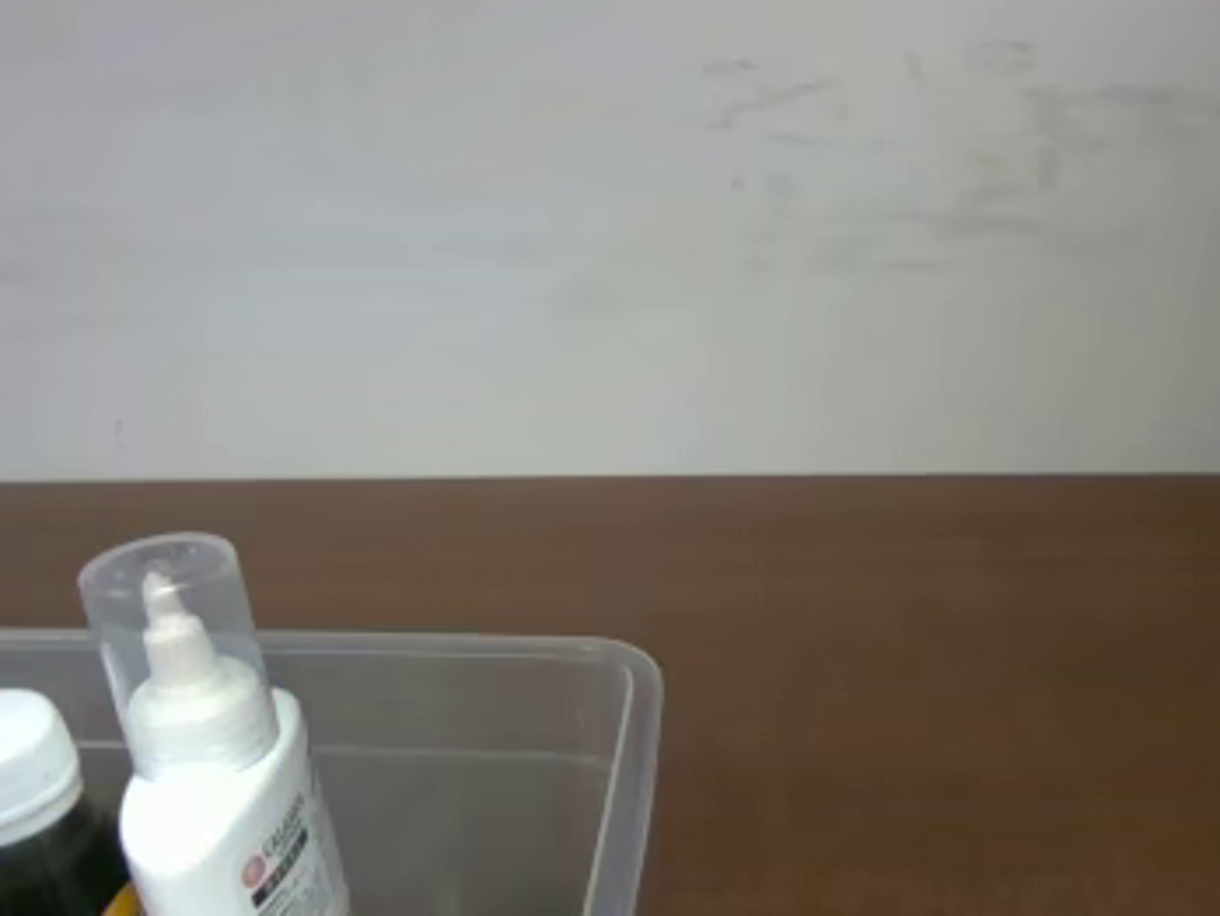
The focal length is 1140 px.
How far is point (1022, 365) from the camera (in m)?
0.590
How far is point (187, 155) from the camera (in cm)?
55.5
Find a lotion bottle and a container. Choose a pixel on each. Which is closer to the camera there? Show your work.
Lotion bottle: at (225, 816), depth ≈ 23.3 cm
Container: at (480, 728), depth ≈ 29.4 cm
Compare the depths: 23.3 < 29.4
Closer to the camera: lotion bottle
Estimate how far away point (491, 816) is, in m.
0.307
